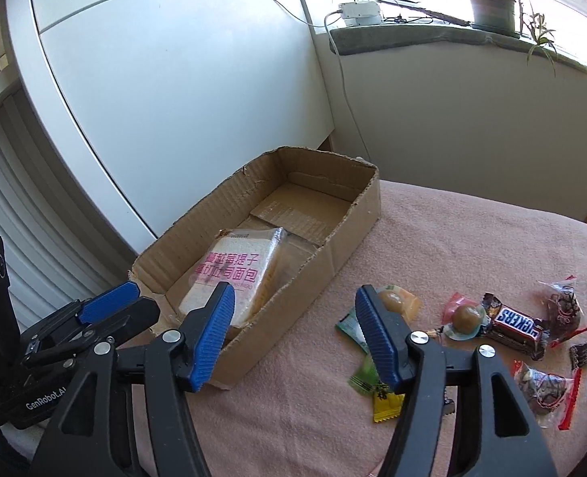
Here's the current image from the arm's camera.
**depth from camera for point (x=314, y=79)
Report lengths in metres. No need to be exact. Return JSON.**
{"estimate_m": 0.59}

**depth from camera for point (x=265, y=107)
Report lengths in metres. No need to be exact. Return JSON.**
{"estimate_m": 0.47}

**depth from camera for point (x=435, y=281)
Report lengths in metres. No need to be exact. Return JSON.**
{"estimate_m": 0.20}

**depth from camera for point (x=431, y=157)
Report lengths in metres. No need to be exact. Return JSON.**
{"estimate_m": 0.61}

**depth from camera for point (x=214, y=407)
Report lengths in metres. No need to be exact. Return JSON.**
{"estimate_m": 0.18}

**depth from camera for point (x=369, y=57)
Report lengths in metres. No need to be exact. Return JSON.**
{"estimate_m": 0.50}

